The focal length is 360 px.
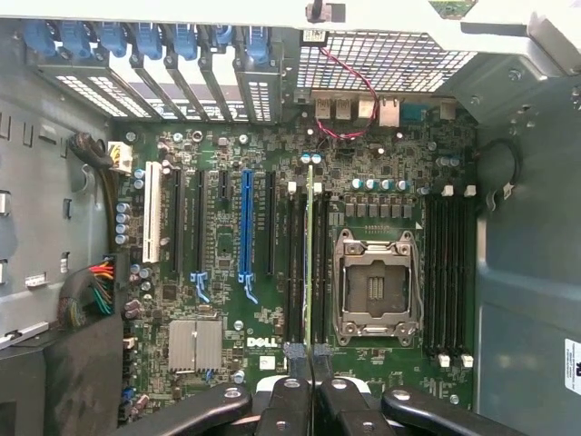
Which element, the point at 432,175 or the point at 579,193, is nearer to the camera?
the point at 579,193

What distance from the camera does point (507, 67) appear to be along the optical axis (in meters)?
0.212

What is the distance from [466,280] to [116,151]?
1.055 feet

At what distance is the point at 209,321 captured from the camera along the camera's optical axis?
311 mm

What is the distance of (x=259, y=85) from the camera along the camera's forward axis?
0.761ft

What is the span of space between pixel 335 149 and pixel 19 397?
27.7cm

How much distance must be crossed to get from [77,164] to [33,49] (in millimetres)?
85

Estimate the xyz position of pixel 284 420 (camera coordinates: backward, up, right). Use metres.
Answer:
(-0.086, -0.048, -0.001)

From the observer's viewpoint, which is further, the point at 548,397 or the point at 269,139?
the point at 269,139

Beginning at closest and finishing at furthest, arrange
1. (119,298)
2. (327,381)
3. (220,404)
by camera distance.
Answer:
1. (220,404)
2. (327,381)
3. (119,298)

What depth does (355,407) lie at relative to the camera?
0.096m

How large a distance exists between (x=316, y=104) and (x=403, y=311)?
0.642ft

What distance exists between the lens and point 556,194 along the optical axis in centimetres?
23.3

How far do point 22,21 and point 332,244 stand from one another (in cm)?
25.6

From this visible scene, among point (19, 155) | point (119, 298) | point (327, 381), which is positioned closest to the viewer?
point (327, 381)

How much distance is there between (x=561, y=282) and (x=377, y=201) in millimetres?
146

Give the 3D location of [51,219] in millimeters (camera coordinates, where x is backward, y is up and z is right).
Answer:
(-238, 2, -160)

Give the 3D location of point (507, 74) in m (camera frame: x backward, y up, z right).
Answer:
(-0.215, 0.090, 0.132)

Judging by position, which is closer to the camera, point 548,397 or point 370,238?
point 548,397

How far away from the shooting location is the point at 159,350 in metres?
0.313

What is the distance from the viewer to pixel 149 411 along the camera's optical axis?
1.024 ft

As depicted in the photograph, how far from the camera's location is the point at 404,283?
31.8cm

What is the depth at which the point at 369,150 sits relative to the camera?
0.321m
